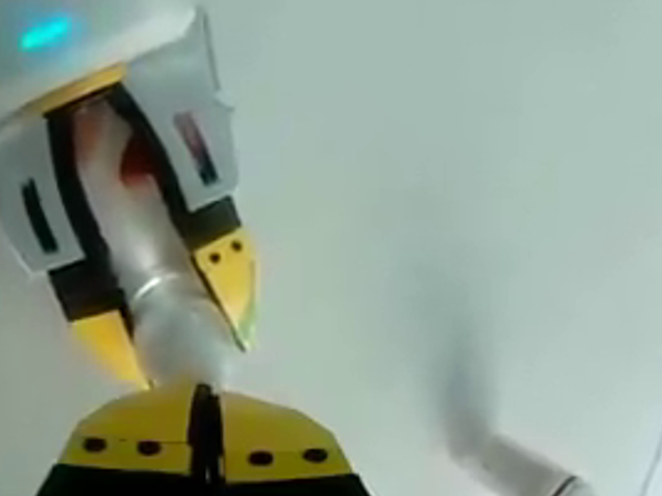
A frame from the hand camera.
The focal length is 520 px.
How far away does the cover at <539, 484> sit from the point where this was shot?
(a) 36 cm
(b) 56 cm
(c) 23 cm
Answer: (c)
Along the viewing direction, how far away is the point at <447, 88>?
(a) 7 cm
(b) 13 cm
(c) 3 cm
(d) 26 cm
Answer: (d)
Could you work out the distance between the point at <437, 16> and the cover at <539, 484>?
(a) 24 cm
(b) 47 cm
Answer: (a)
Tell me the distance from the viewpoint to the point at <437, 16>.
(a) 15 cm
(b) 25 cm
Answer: (b)
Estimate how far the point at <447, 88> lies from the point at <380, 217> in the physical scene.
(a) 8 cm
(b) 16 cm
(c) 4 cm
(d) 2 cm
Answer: (a)
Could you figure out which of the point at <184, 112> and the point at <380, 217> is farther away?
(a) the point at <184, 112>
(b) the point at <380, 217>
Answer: (b)
